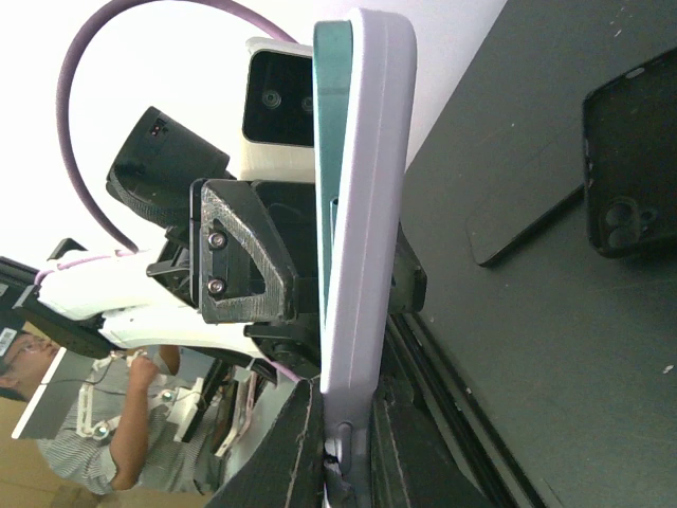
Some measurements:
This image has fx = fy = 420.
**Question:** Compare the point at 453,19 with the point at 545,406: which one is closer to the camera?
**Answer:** the point at 545,406

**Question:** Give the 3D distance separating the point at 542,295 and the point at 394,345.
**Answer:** 178 millimeters

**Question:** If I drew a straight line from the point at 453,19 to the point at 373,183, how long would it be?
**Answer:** 698 millimeters

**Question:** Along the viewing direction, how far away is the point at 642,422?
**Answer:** 216 millimeters

